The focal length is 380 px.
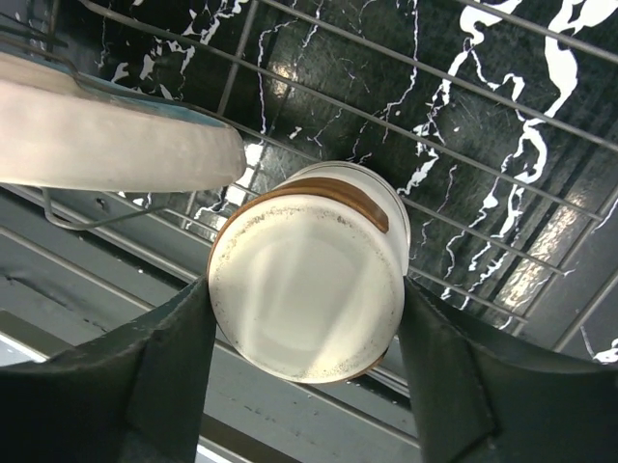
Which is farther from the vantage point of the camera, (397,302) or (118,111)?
(397,302)

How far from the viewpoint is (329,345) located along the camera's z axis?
0.397ft

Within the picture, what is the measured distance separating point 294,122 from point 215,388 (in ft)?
0.651

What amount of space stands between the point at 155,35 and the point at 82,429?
0.222 metres

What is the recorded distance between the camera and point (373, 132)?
20.7 cm

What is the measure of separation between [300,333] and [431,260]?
0.123 m

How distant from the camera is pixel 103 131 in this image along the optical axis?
7.5 centimetres

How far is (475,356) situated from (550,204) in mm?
155

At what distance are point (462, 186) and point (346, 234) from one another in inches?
4.76

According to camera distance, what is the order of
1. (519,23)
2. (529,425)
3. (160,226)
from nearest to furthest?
(529,425) → (519,23) → (160,226)

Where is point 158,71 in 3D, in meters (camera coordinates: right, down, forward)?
(-0.092, -0.098, 0.224)

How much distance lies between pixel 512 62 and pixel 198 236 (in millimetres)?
204

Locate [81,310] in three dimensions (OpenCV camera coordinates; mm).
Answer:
(-178, 57, 288)

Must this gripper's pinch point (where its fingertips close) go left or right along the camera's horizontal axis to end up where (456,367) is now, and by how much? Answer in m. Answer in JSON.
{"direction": "right", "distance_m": 0.036}

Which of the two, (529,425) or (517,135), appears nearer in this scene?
(529,425)

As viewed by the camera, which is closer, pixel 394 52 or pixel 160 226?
pixel 394 52

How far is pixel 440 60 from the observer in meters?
0.190

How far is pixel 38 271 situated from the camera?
0.288m

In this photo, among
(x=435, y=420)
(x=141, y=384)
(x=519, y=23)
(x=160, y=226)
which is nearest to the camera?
(x=141, y=384)

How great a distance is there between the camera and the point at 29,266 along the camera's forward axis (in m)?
0.288

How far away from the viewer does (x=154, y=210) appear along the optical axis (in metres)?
0.250

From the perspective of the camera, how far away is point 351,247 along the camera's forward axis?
4.37 inches

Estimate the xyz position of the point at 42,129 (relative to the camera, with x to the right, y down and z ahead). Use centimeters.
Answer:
(-4.8, -1.9, 6.7)

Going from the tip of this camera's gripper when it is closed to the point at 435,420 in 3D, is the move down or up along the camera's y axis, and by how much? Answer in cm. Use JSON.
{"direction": "down", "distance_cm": 3.3}

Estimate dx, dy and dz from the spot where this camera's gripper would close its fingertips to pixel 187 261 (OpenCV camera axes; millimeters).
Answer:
(-84, -1, 109)

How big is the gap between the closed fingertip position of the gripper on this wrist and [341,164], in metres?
0.076

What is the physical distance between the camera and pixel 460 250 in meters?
0.214
